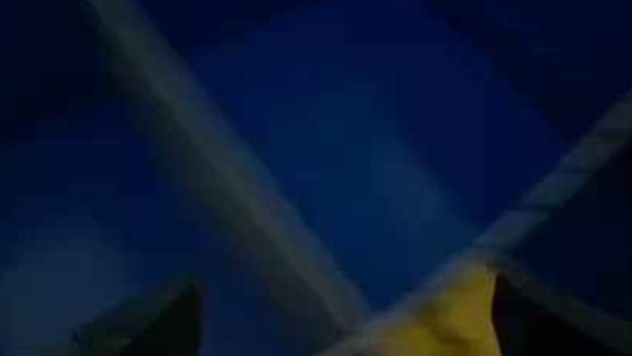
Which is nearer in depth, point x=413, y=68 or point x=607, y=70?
point x=607, y=70
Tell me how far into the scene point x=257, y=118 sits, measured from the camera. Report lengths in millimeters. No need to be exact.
~470 millimetres
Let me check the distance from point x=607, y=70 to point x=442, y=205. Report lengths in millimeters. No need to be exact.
~171 millimetres
